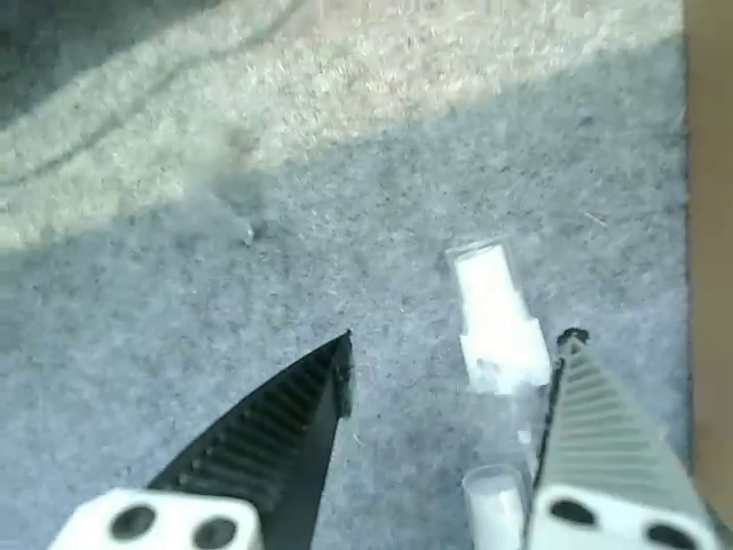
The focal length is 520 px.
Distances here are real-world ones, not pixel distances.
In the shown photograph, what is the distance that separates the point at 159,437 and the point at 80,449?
0.03m

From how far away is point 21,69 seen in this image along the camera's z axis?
171 mm

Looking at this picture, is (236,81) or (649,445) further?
(236,81)

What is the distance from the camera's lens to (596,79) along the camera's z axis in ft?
0.46

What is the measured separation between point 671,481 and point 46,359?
0.641 ft

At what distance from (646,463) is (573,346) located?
3.8cm

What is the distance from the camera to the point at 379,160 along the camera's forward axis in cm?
15.3

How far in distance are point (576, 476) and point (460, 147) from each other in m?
0.10

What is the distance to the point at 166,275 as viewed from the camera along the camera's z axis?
0.17 metres

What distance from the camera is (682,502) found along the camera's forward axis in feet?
0.24

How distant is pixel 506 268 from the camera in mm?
150

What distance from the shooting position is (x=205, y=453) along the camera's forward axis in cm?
9.2

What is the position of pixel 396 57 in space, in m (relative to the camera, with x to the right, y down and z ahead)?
(0.009, -0.061, 0.147)

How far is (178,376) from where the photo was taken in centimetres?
17.8

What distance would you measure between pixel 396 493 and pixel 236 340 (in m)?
0.07

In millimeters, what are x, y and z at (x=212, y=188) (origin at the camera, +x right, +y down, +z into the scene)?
(-49, -27, 165)

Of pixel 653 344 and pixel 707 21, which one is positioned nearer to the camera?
pixel 707 21

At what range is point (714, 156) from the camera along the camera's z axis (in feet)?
0.40

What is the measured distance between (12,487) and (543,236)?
0.22m

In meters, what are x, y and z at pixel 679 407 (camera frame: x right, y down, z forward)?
(0.089, 0.038, 0.148)

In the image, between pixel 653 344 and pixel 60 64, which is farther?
pixel 60 64

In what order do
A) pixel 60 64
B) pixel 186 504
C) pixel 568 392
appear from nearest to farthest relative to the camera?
1. pixel 186 504
2. pixel 568 392
3. pixel 60 64

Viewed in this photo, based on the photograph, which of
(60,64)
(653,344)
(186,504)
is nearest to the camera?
(186,504)
